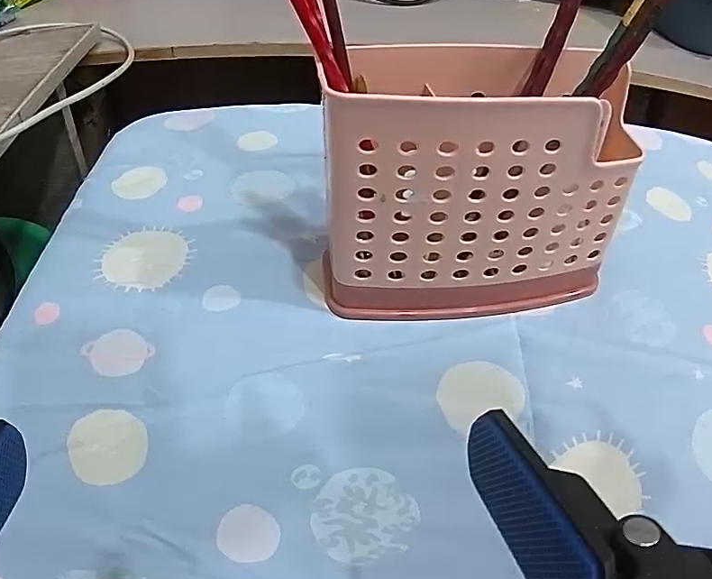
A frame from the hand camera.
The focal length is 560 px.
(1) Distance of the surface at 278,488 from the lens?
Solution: Approximately 10.3 in.
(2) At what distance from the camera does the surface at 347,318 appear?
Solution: Approximately 13.3 in.
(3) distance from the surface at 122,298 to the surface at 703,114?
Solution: Approximately 32.4 in.
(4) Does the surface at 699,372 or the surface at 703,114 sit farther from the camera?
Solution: The surface at 703,114.
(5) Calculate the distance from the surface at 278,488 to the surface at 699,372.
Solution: Approximately 10.8 in.
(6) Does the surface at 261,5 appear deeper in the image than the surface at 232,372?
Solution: Yep.
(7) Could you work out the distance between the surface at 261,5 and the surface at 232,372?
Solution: Approximately 19.6 in.
